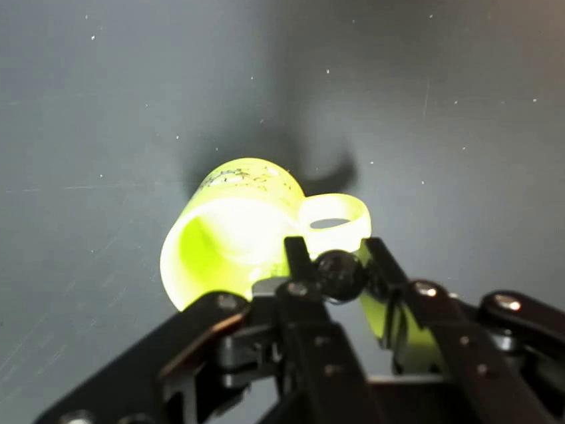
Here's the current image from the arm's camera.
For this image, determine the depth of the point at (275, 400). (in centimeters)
41.6
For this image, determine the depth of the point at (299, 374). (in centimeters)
9.1
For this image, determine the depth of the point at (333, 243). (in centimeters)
27.7
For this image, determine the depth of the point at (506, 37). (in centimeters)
31.5
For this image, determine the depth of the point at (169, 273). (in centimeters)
27.3
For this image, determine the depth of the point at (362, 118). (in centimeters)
33.3
